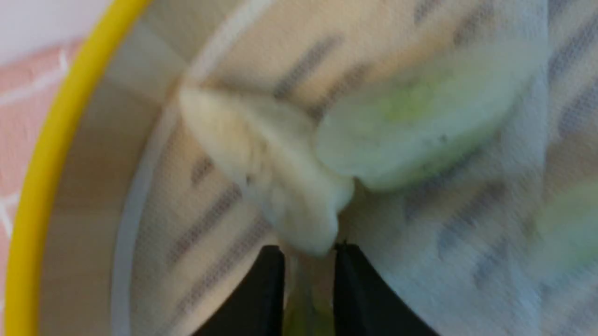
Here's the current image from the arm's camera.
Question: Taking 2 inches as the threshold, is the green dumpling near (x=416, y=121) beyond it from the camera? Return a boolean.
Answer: true

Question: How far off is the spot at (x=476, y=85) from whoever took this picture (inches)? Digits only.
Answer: 4

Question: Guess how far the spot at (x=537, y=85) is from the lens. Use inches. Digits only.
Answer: 5

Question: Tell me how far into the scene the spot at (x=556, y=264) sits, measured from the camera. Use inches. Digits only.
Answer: 5

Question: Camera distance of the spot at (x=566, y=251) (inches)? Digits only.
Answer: 4

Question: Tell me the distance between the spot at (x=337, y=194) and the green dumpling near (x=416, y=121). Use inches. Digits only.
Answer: 1

